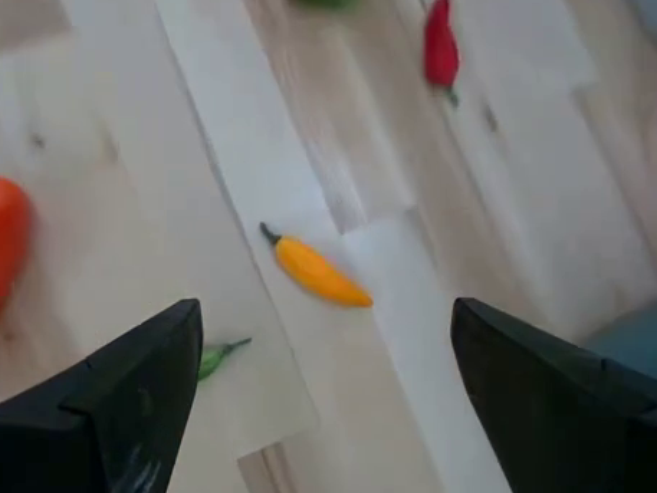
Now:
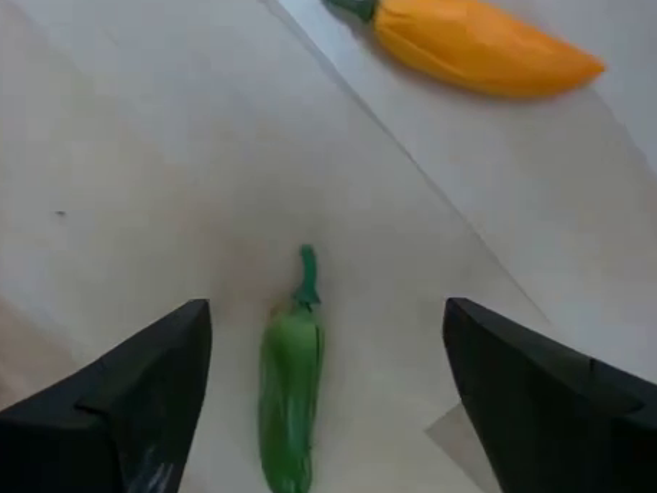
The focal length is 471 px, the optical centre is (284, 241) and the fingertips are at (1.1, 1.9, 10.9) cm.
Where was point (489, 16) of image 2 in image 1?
[319, 262]
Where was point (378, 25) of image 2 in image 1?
[276, 248]
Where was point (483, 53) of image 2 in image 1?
[314, 276]
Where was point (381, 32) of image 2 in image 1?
[277, 252]
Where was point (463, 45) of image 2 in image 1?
[307, 270]
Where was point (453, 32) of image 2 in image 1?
[304, 263]
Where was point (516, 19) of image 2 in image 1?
[333, 267]
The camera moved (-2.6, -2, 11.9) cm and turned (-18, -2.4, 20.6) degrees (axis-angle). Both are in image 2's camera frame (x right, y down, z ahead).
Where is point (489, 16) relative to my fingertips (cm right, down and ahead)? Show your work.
Same point in image 1: (319, 262)
Lens distortion: small
Without the rotation = (319, 262) rotated by (18, 2.4, -20.6) degrees = (319, 96)
Disparity in x = 319 - 489 = -170 px
Pixels from centre = 319 - 284 = 35 px
Depth = (focal length × move right - pixels from centre × move ahead) / disparity = (471 × (-2.6) - 35 × 11.9) / (-170) = (-1224.6 - 416.5) / (-170) = -1641.1 / (-170) = 9.7 cm
Right of the camera = (x - centre x) × depth / focal length = (489 - 284) × 9.7 / 471 = 4.2 cm
Down from the camera = (y - centre y) × depth / focal length = (16 - 241) × 9.7 / 471 = -4.6 cm
Offset = (right, down, depth) - fingertips = (4.2, -4.6, 9.7) - (1.1, 1.9, 10.9) = (3.1, -6.5, -1.2) cm
Is that point where the fingertips would close? no
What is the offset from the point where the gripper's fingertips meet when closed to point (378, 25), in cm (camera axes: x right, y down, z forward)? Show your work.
Same point in image 1: (276, 248)
Lens distortion: small
Without the rotation = (276, 248) rotated by (18, 2.4, -20.6) degrees = (271, 98)
Disparity in x = 271 - 378 = -107 px
Pixels from centre = 271 - 284 = -13 px
Depth = (focal length × move right - pixels from centre × move ahead) / disparity = (471 × (-2.6) - (-13) × 11.9) / (-107) = (-1224.6 - (-154.7)) / (-107) = -1069.9 / (-107) = 10.0 cm
Right of the camera = (x - centre x) × depth / focal length = (378 - 284) × 10.0 / 471 = 2.0 cm
Down from the camera = (y - centre y) × depth / focal length = (25 - 241) × 10.0 / 471 = -4.6 cm
Offset = (right, down, depth) - fingertips = (2.0, -4.6, 10.0) - (1.1, 1.9, 10.9) = (0.9, -6.5, -0.9) cm
Is that point where the fingertips would close? no
